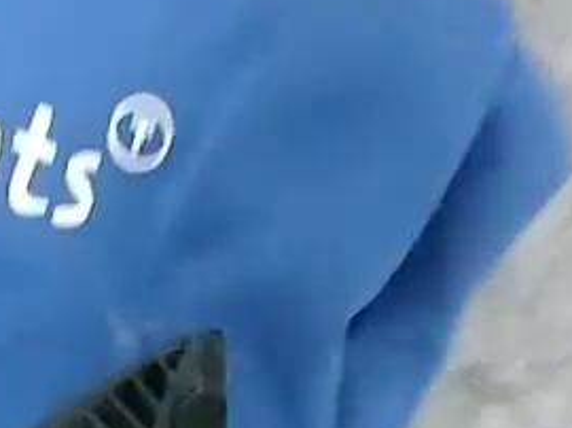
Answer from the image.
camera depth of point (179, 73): 20.1 centimetres
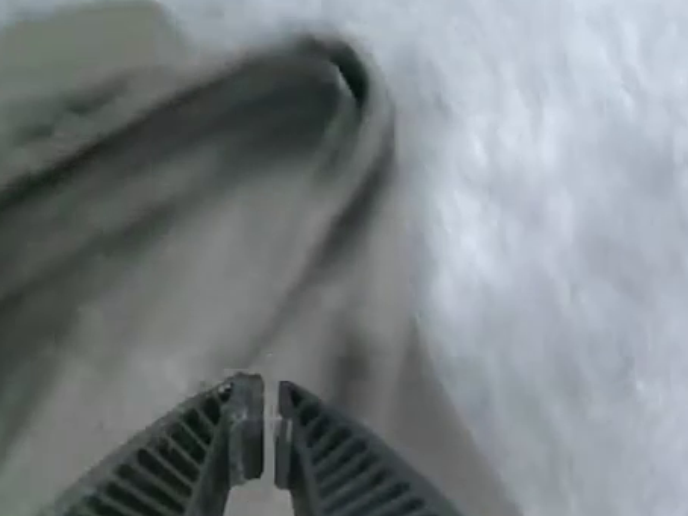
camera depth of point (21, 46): 15.7 centimetres
